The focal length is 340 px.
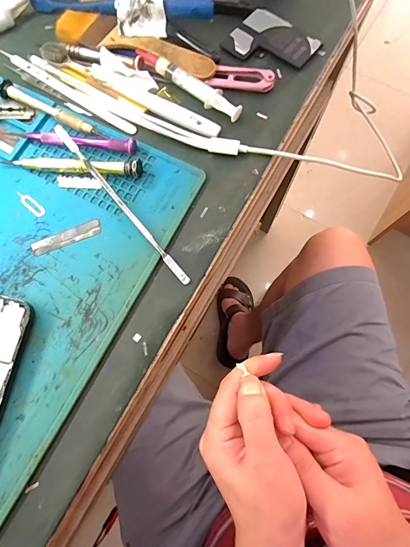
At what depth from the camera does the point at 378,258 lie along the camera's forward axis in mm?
1065

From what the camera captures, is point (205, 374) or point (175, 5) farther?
point (205, 374)

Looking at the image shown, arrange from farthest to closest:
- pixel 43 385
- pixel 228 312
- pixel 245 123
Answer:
pixel 228 312
pixel 245 123
pixel 43 385

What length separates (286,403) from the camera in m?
0.249

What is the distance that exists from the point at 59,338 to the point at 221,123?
226 mm

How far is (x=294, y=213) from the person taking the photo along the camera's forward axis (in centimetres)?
107.8

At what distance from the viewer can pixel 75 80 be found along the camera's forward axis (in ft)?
1.012

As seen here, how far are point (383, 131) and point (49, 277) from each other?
132.7 centimetres

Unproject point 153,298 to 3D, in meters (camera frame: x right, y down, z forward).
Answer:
(-0.040, 0.020, 0.266)

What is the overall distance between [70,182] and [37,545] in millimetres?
267

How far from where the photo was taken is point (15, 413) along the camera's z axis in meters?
0.247

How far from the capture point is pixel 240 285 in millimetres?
1028

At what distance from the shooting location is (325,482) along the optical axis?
22.9cm

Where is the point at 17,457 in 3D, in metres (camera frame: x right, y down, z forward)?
(-0.131, 0.128, 0.237)

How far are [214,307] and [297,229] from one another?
14.49 inches

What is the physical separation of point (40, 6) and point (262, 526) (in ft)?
1.597

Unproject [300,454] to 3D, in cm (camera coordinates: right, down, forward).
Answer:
(6.6, 12.6, 24.1)

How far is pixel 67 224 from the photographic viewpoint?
283mm

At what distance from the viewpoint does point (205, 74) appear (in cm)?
30.9

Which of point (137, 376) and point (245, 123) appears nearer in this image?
point (137, 376)

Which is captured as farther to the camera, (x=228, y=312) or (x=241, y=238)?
(x=228, y=312)

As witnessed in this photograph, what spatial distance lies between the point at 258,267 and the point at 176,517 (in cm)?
77.7

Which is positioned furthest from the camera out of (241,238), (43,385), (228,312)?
(228,312)
